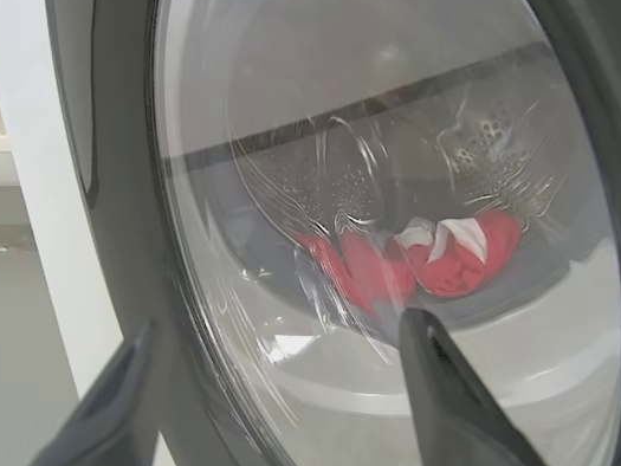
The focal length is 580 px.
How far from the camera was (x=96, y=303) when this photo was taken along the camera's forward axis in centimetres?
44.5

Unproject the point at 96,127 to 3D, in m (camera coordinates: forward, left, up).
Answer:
(0.340, 0.127, 0.063)

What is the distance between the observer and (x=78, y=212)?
407mm

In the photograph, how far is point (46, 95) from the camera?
37.0 cm

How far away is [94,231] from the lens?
15.41 inches

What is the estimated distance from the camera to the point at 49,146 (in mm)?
386

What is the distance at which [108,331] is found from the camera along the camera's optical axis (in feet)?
1.501

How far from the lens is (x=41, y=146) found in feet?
1.270

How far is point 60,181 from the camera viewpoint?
0.398m

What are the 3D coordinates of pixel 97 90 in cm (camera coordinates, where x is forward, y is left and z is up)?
(33.0, 12.3, 8.2)

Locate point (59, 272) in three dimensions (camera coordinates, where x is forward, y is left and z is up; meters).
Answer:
(0.435, 0.190, -0.030)

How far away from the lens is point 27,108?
378mm
